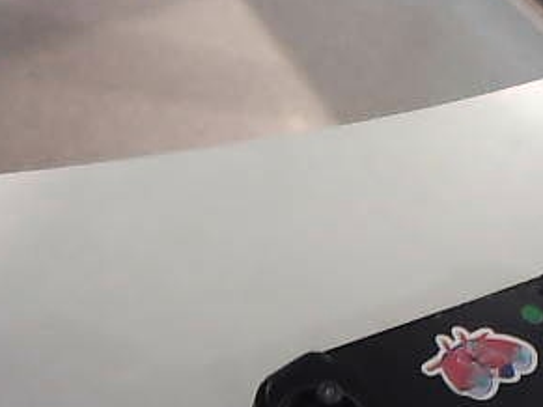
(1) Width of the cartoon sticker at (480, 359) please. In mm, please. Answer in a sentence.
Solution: The estimated width of the cartoon sticker at (480, 359) is 35 millimetres.
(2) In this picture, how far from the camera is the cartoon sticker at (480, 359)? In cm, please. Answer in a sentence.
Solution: The distance between the lens and the cartoon sticker at (480, 359) is 35.2 centimetres.
